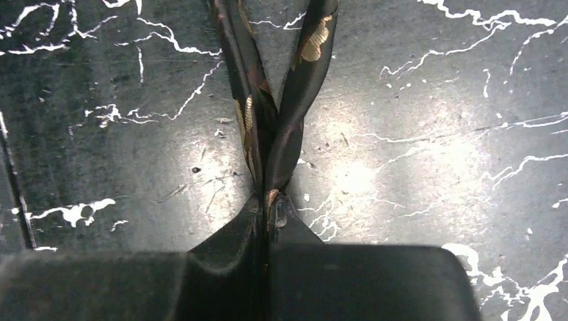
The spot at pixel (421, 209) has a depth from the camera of 6.1 inches.
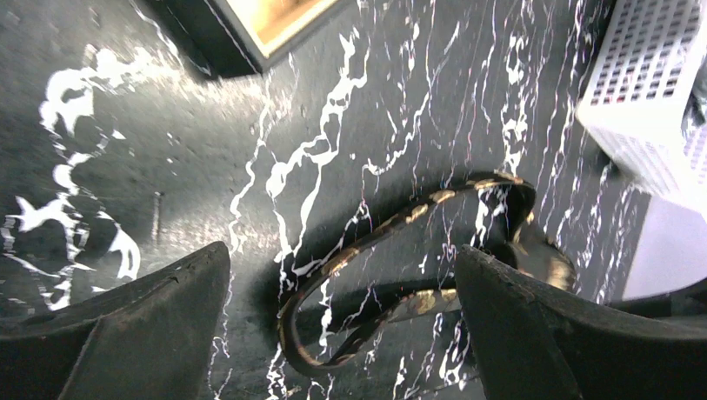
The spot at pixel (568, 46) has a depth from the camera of 15.8 inches.
